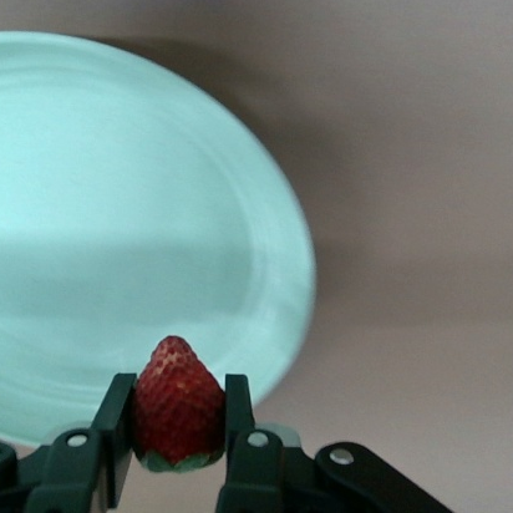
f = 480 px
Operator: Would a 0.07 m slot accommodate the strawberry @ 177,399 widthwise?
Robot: yes
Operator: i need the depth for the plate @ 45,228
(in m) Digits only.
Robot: 0.206
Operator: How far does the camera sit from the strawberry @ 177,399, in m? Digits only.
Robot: 0.139
